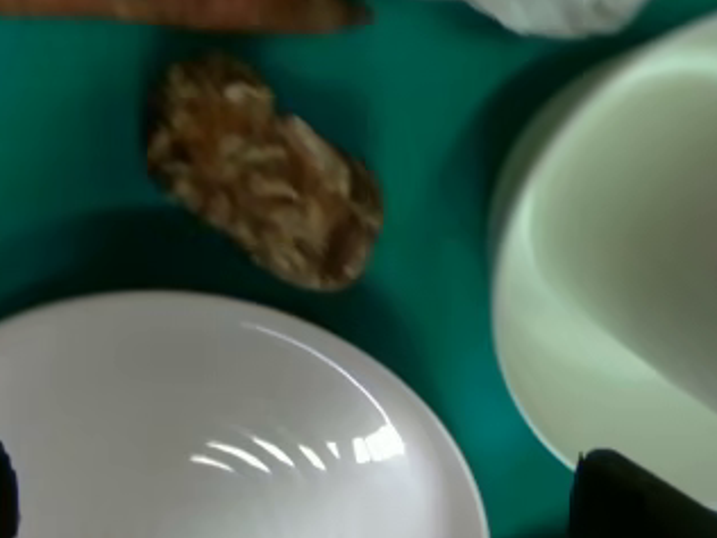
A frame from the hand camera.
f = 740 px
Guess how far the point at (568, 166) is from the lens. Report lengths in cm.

~15.9 cm

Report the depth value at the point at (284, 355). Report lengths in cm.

~20.6 cm

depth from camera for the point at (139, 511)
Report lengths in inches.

~9.0 in

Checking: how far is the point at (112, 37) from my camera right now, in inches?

~7.2 in

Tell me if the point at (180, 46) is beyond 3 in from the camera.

yes

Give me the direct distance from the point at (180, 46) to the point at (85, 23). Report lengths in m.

~0.025 m

